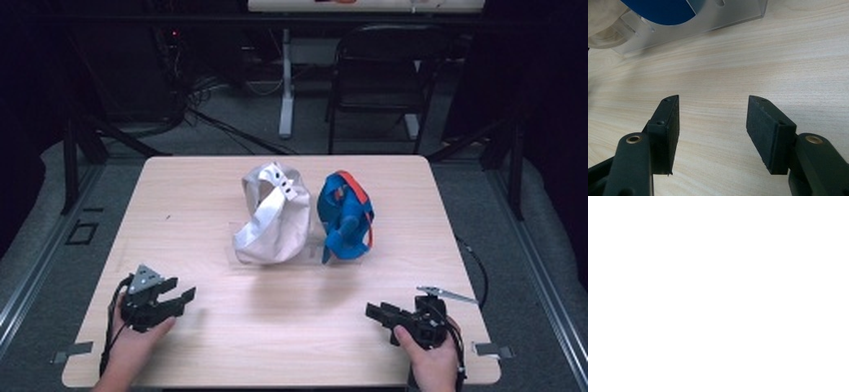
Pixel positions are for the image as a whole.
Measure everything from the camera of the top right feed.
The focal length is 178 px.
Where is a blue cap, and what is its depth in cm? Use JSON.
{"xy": [661, 9], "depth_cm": 20.2}
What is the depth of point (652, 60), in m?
0.28
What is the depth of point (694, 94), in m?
0.20
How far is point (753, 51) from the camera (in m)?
0.17
